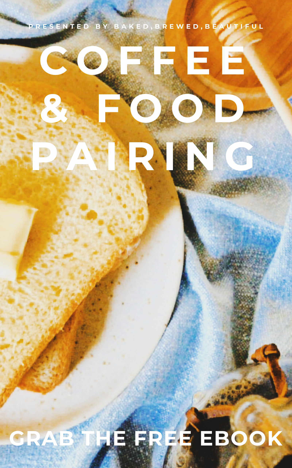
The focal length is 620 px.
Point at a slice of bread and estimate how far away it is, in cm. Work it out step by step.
Position in the image: (59, 351)
Edge pixels: (32, 390), (137, 243)
Apparent size = sqrt((137 - 32)^2 + (390 - 243)^2) = 181 px
Real size: about 9.8 cm
Distance = focal length * real size / apparent size = 620 * 9.8 / 181 = 33.6 cm
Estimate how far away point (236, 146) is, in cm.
34.7
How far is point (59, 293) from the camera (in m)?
0.33
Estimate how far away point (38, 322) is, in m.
0.33
